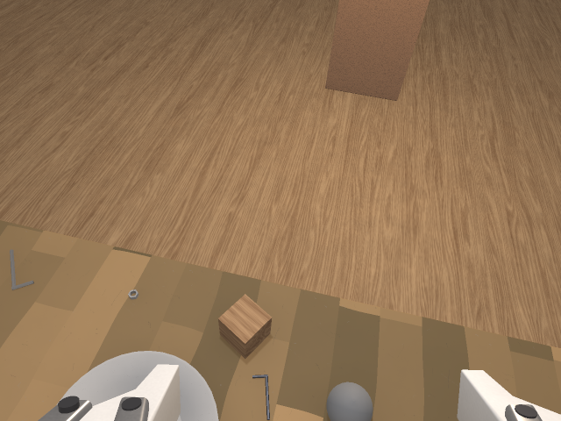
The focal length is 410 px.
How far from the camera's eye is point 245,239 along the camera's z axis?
4.315ft

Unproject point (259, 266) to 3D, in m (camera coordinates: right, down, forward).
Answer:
(-0.066, 0.171, 1.249)

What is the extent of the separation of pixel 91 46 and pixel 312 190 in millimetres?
1434

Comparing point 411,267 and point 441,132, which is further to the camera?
point 441,132

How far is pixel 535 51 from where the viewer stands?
233.1 centimetres

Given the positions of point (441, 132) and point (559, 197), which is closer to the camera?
point (559, 197)

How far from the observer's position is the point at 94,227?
1308mm

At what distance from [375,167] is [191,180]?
2.310 feet

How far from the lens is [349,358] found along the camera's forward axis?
433 millimetres

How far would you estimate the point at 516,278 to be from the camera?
127.9cm

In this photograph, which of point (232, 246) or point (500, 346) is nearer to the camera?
point (500, 346)

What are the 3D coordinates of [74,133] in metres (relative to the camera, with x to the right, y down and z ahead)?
(-0.813, -0.303, 1.606)

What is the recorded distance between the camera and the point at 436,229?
54.83 inches

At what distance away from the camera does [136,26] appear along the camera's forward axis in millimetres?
2228

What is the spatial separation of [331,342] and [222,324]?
123mm

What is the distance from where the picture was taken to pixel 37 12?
89.19 inches

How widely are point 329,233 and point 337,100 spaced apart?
79.1 centimetres
